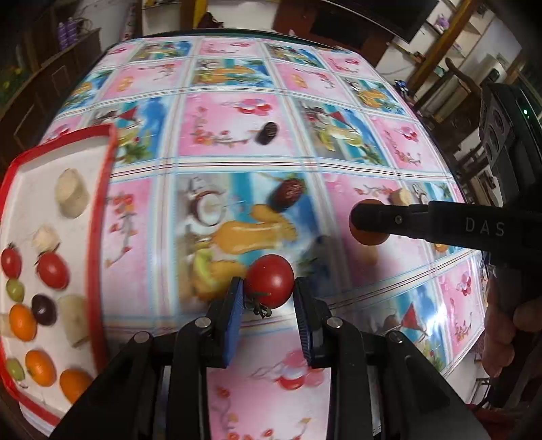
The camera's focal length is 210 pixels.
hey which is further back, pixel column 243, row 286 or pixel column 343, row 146 That's pixel column 343, row 146.
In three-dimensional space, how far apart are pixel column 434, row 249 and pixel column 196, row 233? approx 28.6cm
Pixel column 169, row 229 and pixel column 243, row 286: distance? That's roughly 8.2cm.
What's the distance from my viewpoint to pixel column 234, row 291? 10.2cm from the camera.
